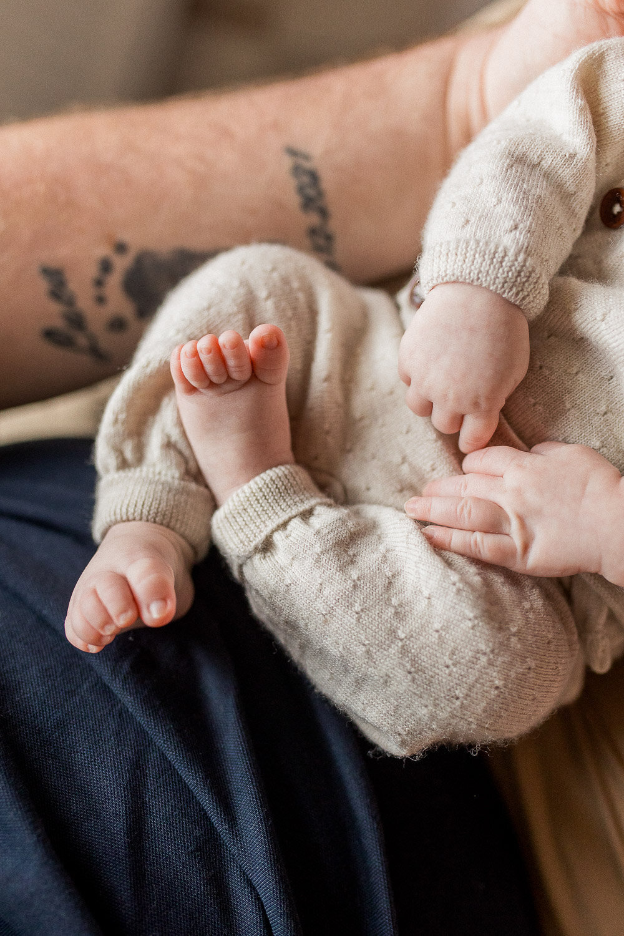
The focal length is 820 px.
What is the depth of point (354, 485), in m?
0.352
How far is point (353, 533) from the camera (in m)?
0.320
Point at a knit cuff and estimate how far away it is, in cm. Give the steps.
Location: (487, 273)
Opposite edges: (422, 254), (547, 289)
Size in pixels = √((547 - 422)² + (289 - 254)²) = 130 px
Actual size ≈ 4.8 cm
Depth = focal length × actual size / size in pixels = 820 × 4.8 / 130 = 30.3 cm
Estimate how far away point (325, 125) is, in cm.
43.3
